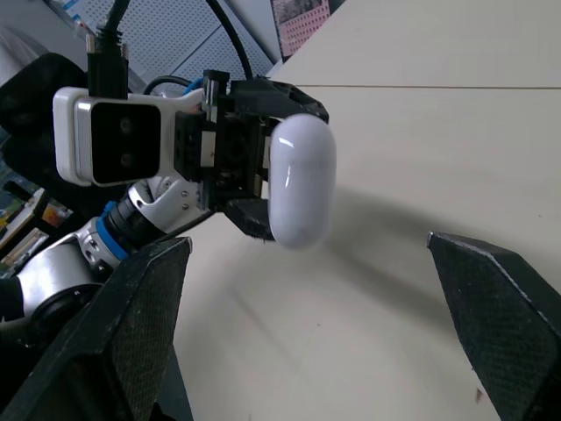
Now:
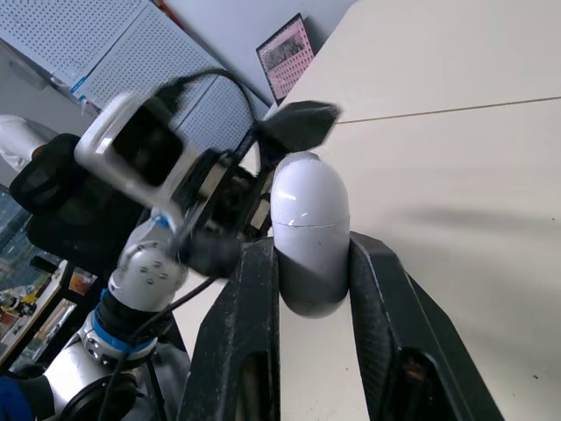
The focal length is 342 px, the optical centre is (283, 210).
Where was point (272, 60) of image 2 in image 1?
[285, 13]
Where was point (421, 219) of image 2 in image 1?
[415, 189]
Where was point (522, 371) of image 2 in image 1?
hidden
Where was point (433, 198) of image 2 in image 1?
[431, 170]
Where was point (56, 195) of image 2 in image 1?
[38, 118]
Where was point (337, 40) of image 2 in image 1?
[357, 0]
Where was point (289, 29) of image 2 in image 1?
out of view
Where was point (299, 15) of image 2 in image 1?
out of view
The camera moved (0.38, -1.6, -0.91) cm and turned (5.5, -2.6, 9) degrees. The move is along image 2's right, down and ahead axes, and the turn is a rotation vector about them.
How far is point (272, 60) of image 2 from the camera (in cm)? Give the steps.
In image 1: (285, 13)
Lens distortion: small
Without the rotation = (285, 13) rotated by (-5.5, 2.6, -9) degrees = (273, 55)
Disparity in y = 55 - 60 = -5 px, too small to triangulate
Estimated depth ≈ 124.8 cm
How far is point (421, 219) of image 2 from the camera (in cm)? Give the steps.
In image 1: (415, 189)
Lens distortion: small
Without the rotation = (415, 189) rotated by (-5.5, 2.6, -9) degrees = (430, 200)
Disparity in y = 200 - 219 = -19 px
Pixels from centre = 200 - 210 = -10 px
Depth = (focal length * move down - pixels from centre * move ahead) / disparity = (342 * (-1.6) - (-10) * (-0.91)) / (-19) = (-547.2 - 9.1) / (-19) = -556.3 / (-19) = 29.3 cm
